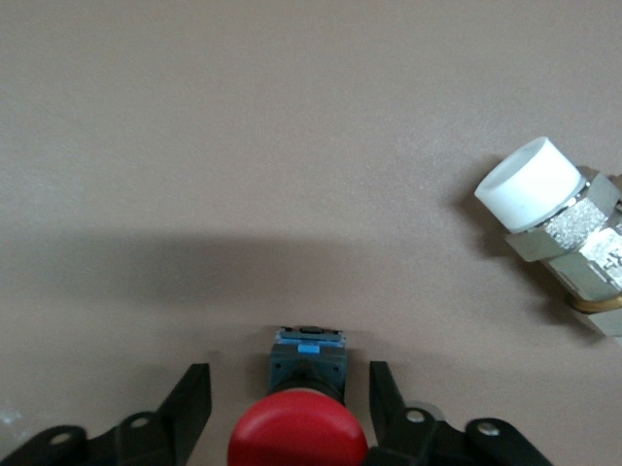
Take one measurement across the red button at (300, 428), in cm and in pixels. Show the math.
Real span ≈ 3.4 cm
Endpoints: (235, 428), (361, 428)
Span in the image = 361 − 235 = 126 px
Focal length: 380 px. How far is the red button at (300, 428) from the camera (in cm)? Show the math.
Distance = focal length × real span ÷ span in the image = 380 × 3.4 ÷ 126 = 10.3 cm
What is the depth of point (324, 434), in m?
0.098
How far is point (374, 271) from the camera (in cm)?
17.2
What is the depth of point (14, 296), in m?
0.176
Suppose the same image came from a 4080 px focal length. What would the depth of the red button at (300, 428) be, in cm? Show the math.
Distance = focal length × real span ÷ span in the image = 4080 × 3.4 ÷ 126 = 110.1 cm
